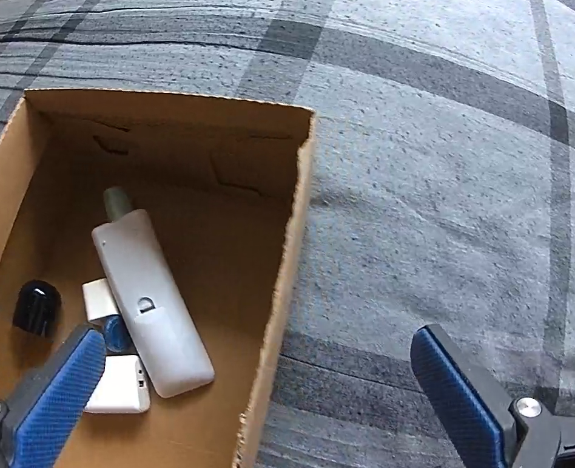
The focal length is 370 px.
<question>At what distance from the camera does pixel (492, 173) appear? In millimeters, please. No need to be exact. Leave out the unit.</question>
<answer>298</answer>
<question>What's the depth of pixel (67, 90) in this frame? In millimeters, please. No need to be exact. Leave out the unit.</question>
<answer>207</answer>
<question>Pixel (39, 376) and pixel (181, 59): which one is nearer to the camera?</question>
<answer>pixel (39, 376)</answer>
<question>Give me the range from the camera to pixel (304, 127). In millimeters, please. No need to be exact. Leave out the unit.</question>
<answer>209</answer>
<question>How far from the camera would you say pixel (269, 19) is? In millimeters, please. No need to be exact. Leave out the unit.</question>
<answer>355</answer>
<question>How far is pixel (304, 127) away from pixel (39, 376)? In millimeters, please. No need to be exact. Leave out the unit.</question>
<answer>181</answer>
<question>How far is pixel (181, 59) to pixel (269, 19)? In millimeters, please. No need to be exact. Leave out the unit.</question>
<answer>105</answer>
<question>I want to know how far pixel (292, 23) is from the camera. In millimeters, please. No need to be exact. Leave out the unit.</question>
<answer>351</answer>
